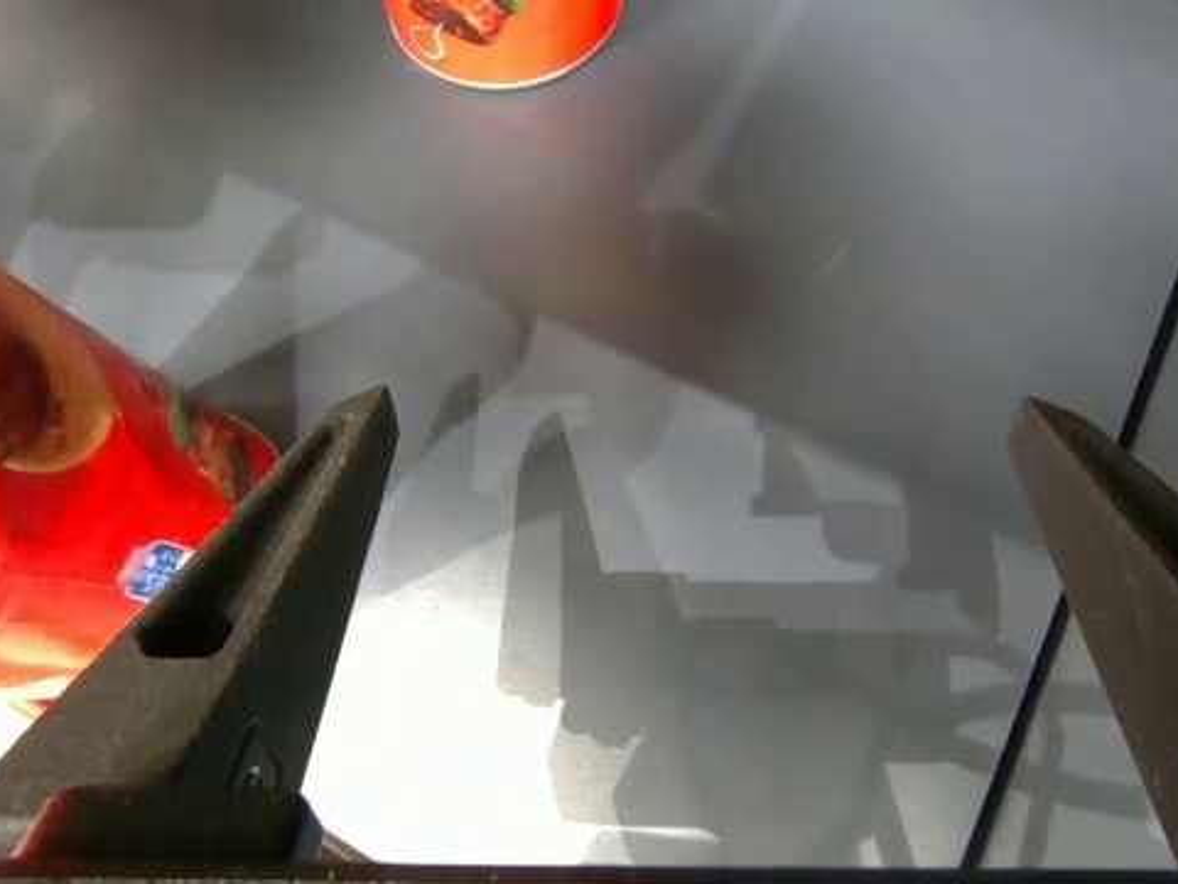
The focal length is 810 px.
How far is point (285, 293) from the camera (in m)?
0.211
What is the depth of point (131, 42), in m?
0.234
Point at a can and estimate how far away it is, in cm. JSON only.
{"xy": [494, 45], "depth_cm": 21.8}
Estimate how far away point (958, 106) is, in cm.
20.8
